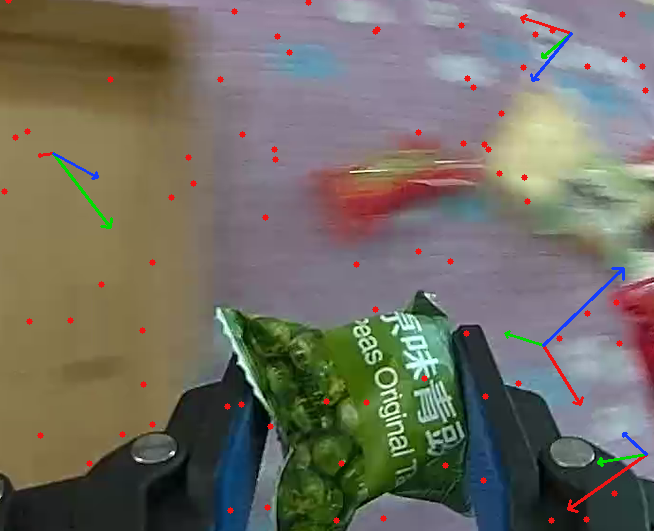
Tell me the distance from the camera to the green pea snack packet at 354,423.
~4.2 in
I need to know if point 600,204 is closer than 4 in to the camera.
Nope
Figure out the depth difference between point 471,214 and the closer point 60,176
~1.8 in
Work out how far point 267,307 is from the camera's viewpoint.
~8.5 in
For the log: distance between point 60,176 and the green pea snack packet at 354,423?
~6.4 in
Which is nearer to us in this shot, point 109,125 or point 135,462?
Point 135,462
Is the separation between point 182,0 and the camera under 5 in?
Nope
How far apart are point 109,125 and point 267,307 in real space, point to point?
~3.9 in
